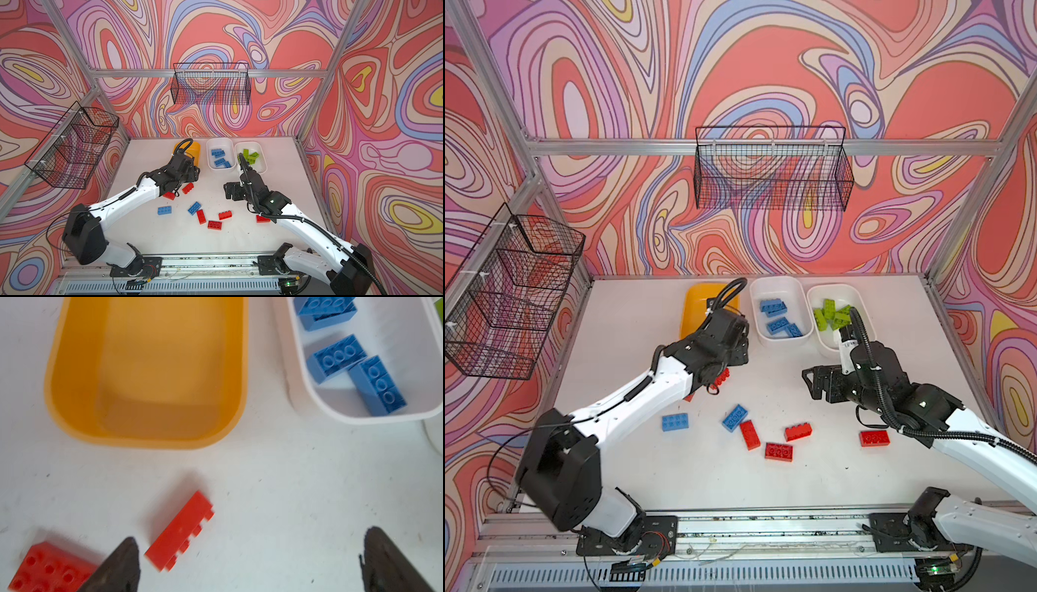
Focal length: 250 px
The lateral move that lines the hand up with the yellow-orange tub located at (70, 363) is 0.139 metres to the left.
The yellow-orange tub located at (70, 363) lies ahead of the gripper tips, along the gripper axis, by 0.159 metres.
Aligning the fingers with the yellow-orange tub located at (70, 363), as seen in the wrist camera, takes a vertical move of 0.021 metres up.
